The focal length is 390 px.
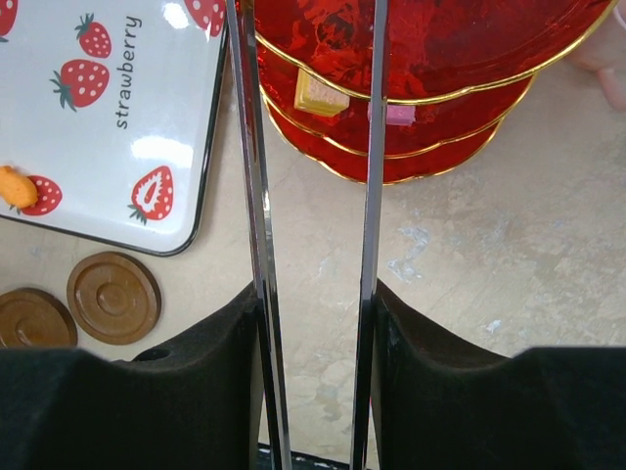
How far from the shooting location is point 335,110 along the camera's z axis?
235 millimetres

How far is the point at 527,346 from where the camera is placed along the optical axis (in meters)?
0.398

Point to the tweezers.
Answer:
[373,196]

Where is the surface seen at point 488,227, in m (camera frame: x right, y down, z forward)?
(0.167, -0.012, 0.378)

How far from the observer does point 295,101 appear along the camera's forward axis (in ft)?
0.789

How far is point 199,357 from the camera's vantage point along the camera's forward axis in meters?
0.070

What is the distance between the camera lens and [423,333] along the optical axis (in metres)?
0.088

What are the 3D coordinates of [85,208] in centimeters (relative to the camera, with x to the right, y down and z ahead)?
(-25.7, -3.5, 41.8)

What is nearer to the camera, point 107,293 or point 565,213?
point 565,213

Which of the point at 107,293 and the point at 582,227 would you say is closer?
the point at 582,227

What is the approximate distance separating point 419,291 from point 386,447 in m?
0.318

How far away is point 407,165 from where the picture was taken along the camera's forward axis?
1.130 ft

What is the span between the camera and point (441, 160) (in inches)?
13.34

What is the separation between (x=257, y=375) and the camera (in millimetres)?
111

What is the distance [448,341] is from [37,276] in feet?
1.684

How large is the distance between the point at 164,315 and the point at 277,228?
0.556 feet

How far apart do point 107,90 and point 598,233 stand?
0.511 m
